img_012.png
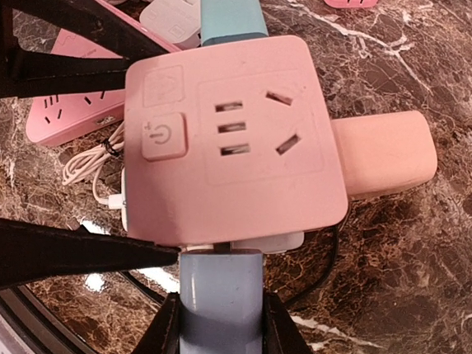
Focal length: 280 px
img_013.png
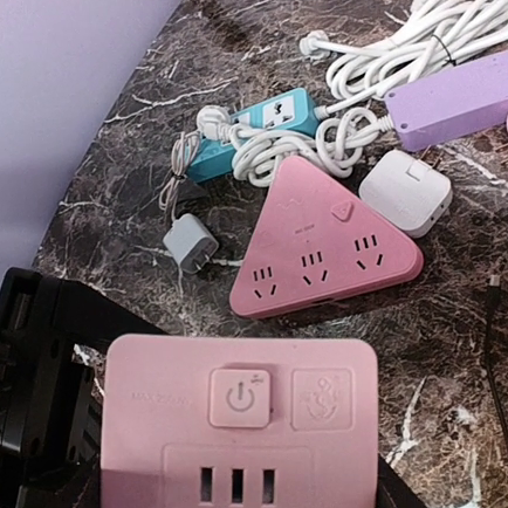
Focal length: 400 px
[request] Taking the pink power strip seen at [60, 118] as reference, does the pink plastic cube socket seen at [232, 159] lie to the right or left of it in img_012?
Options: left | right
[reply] right
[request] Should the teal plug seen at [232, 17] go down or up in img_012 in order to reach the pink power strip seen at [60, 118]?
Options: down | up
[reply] down
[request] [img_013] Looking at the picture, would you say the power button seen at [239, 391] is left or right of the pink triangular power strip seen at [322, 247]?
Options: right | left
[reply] left
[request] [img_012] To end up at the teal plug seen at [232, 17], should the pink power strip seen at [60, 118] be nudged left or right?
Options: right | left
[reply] right
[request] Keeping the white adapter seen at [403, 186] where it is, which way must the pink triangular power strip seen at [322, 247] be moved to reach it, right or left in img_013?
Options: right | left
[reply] right
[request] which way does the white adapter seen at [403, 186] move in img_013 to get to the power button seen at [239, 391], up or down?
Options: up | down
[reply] down
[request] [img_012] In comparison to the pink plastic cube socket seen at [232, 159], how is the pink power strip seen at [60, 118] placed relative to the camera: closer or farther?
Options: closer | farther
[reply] farther
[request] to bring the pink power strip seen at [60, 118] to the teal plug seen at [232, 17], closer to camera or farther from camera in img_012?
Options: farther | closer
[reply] closer
